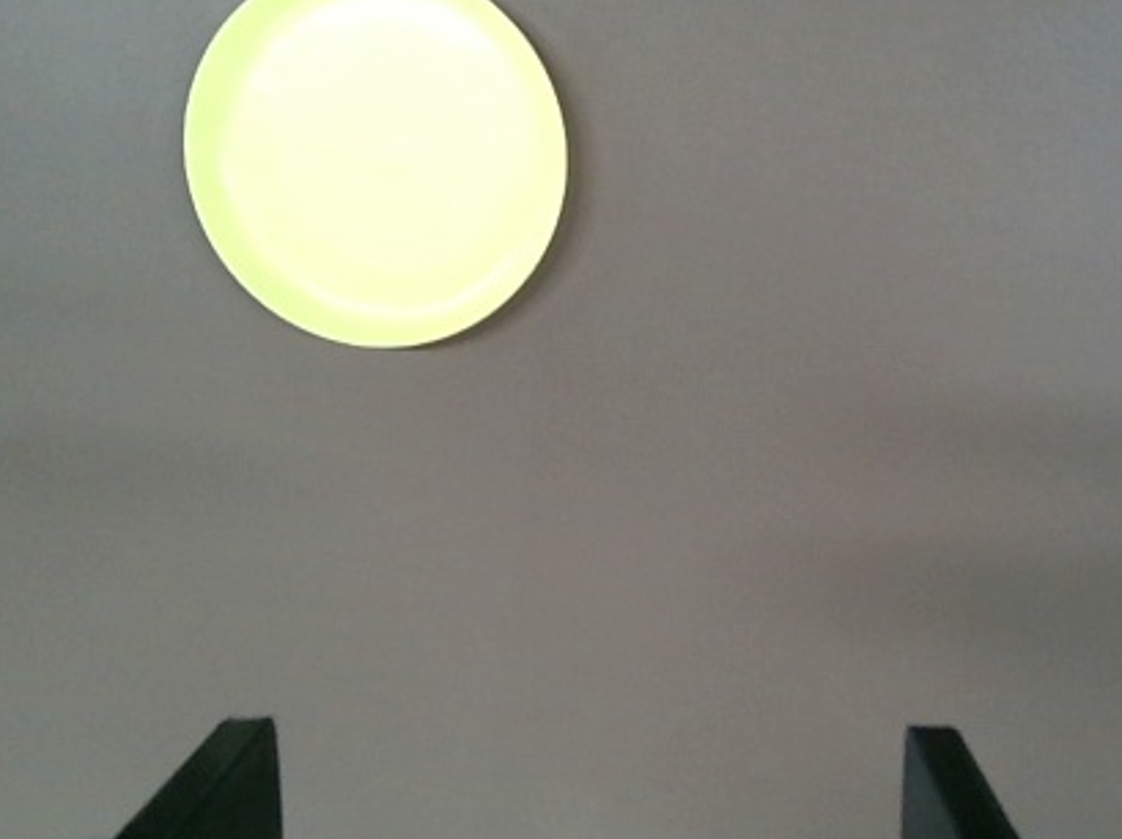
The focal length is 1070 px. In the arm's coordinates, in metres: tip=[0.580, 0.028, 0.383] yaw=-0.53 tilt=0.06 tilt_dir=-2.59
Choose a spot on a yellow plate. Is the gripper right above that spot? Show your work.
Yellow plate: at (377, 154)
Going straight down, the gripper lands at: (666, 356)
Error right in the picture ~ -0.140 m
Error up in the picture ~ 0.103 m
Picture right, in the arm's axes = (cos(yaw), sin(yaw)) = (cos(-0.53), sin(-0.53)) = (0.863, -0.506)
Picture up, in the arm's axes = (-sin(yaw), cos(yaw)) = (0.506, 0.863)
Move = error right * picture right + error up * picture up = -0.140 * (0.863, -0.506) + 0.103 * (0.506, 0.863) = (-0.069, 0.160) m
Target = tip + move = (0.580, 0.028) + (-0.069, 0.160) = (0.511, 0.188) m
Distance to move = sqrt((-0.069)**2 + 0.160**2) = 0.174 m
Lined up (within 0.02 m)? 0.174 >= 0.02, so no
